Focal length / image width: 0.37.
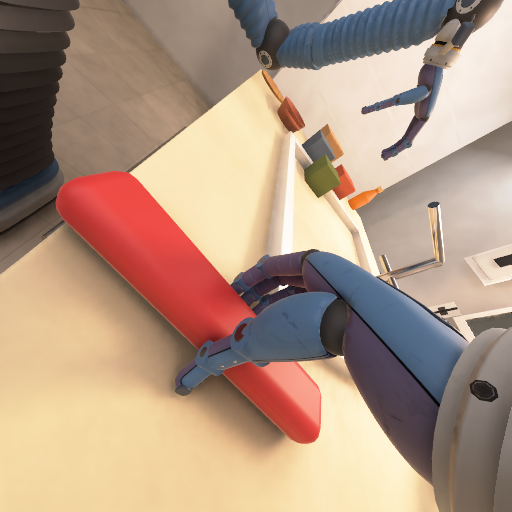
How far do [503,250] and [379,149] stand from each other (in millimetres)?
1220

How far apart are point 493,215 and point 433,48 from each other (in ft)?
6.265

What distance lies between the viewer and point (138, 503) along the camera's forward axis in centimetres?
11.1

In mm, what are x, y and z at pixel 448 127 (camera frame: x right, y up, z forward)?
(1632, 1089, 1760)

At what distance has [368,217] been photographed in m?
2.517

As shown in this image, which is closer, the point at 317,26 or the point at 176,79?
the point at 317,26

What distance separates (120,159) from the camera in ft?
4.093

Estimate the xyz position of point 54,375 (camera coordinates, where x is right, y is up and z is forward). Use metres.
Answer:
(-0.104, -0.062, 0.108)

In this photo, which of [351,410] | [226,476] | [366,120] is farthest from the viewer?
[366,120]

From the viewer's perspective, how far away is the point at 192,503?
0.420 ft

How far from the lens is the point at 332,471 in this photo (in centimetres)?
22.7

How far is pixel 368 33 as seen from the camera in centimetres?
47.8

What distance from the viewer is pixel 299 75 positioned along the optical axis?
1.656m

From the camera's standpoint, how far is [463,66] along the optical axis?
1.498 meters

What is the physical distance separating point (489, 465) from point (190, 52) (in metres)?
3.104

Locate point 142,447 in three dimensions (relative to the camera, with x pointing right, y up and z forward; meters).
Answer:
(-0.066, -0.112, 0.121)

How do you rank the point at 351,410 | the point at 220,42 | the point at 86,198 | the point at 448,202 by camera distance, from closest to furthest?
the point at 86,198
the point at 351,410
the point at 448,202
the point at 220,42

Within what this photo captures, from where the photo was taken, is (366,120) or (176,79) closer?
(366,120)

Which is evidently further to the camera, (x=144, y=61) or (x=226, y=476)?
(x=144, y=61)

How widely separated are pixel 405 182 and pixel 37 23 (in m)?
3.012

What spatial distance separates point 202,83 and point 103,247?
9.734 ft

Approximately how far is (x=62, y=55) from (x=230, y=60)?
7.384 feet

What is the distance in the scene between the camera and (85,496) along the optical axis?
99mm
